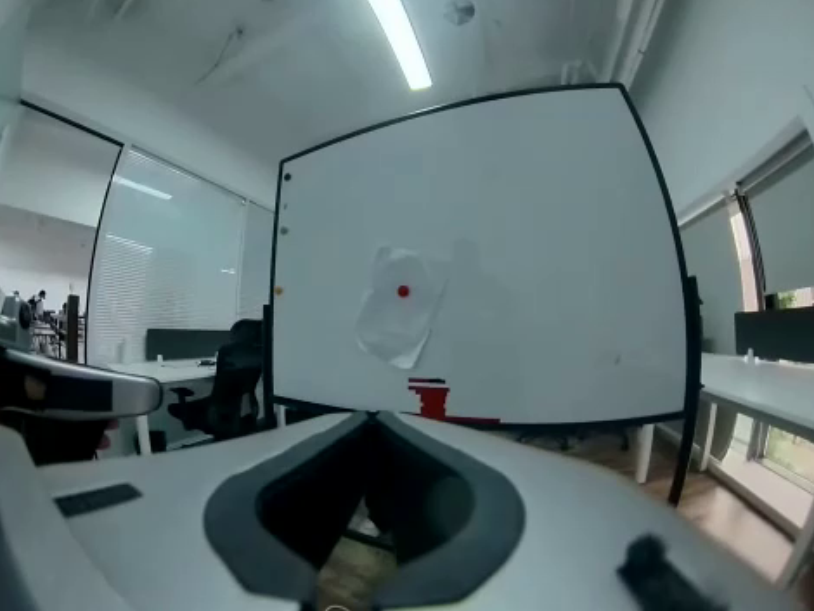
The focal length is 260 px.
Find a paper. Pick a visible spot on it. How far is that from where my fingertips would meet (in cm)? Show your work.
Where the fingertips would meet: at (356, 407), depth ≈ 10.7 cm
Paper: at (400, 307), depth ≈ 67.5 cm
Ahead = object depth - fingertip depth = 67.5 - 10.7 = 56.8 cm
Right of the fingertips ≈ 8.2 cm
Down from the fingertips ≈ 0.5 cm
Straight-line distance = √(ahead² + right² + down²) = √(56.8² + 8.2² + 0.5²) = 57.4 cm
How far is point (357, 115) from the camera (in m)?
2.846
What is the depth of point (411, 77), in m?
1.705
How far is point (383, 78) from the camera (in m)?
2.342
